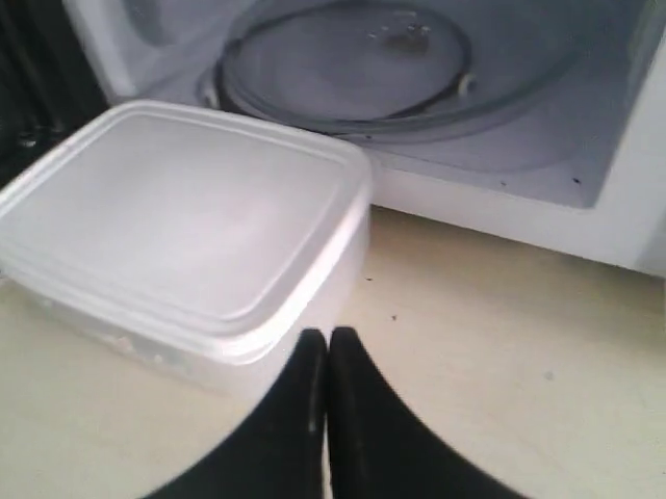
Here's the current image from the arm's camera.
According to the wrist camera, the microwave seen at <507, 119> sits relative to the claw's center line at 2.8 cm up.
Horizontally, the microwave seen at <507, 119> is offset from the gripper to the right.
The approach depth from the fingertips to the container seen at <190, 234> is about 11.9 cm.
The TCP must translate sideways to align with the container seen at <190, 234>, by 6.2 cm left.
